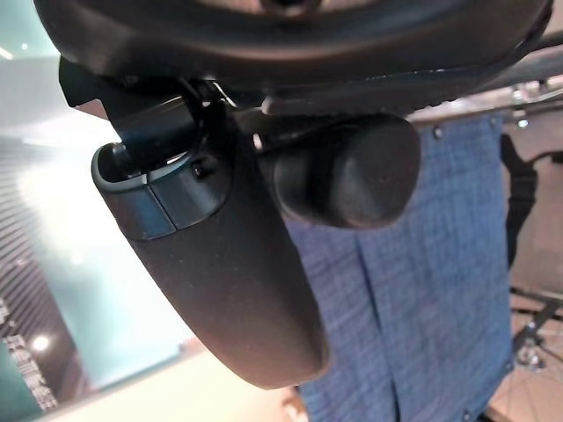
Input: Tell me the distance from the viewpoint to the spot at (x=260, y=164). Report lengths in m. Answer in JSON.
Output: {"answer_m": 0.103}
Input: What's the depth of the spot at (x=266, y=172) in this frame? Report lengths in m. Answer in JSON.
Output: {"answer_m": 0.102}
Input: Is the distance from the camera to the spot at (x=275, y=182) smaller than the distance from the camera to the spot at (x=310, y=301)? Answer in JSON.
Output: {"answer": false}
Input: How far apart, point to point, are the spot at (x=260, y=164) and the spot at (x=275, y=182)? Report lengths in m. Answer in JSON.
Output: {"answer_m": 0.009}
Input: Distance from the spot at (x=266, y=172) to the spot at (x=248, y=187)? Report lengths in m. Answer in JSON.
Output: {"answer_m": 0.039}
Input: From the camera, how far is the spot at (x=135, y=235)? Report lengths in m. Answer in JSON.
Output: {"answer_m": 0.062}
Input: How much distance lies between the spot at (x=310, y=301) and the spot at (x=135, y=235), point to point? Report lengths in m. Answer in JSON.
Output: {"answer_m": 0.051}
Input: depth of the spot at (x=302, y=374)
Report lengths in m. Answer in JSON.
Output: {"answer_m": 0.083}
